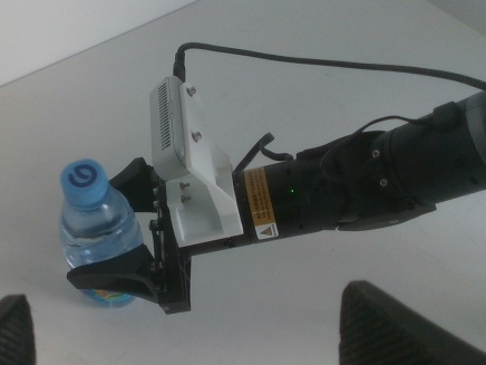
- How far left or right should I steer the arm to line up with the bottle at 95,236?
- For the bottle at 95,236: 6.1 cm to the left.
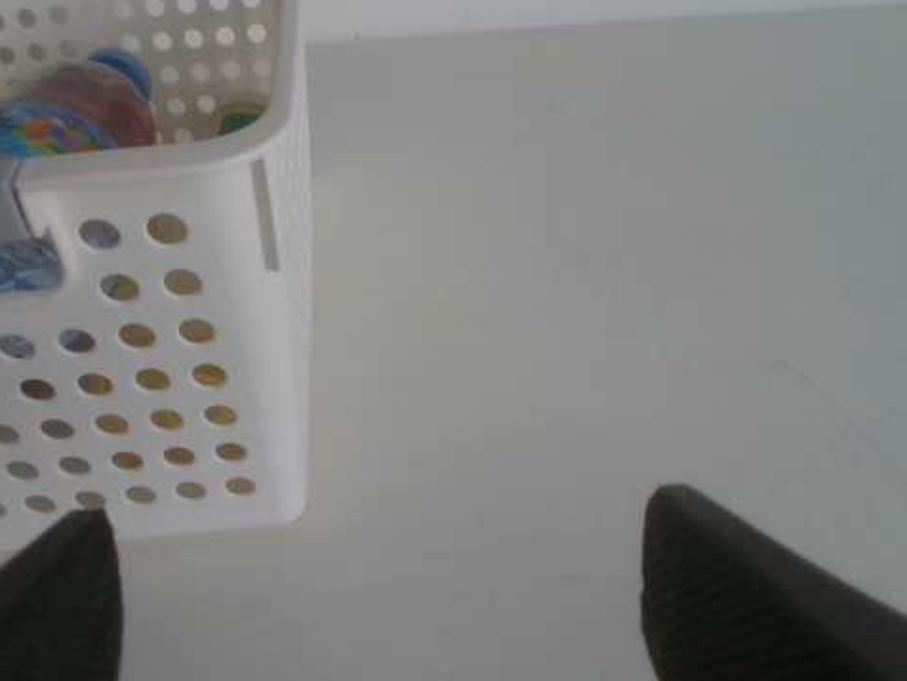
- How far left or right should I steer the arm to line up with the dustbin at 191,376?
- For the dustbin at 191,376: 5.2 cm to the left.
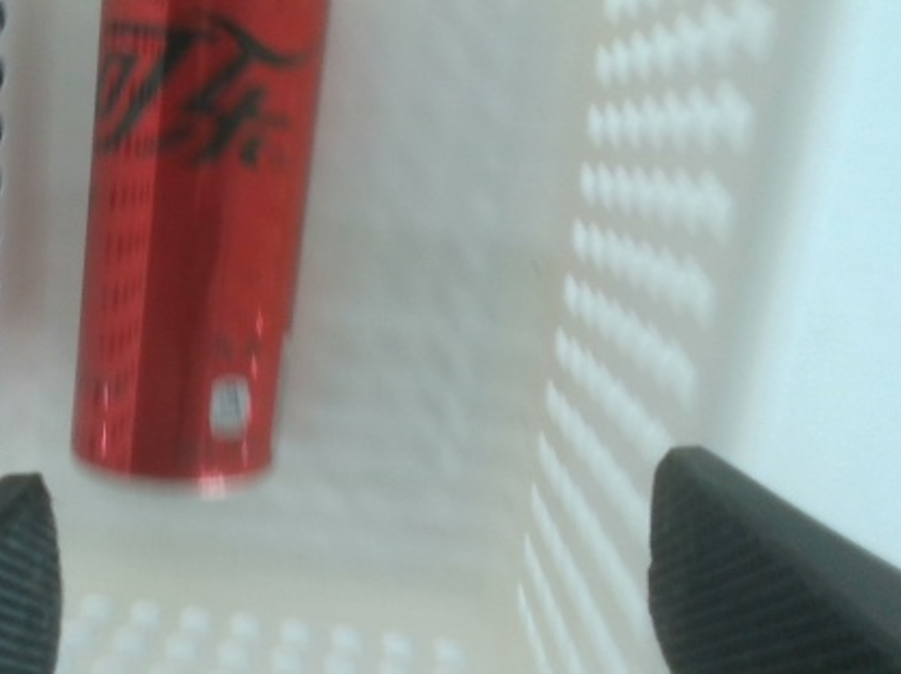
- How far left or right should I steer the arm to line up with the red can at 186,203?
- For the red can at 186,203: 3.6 cm to the left.
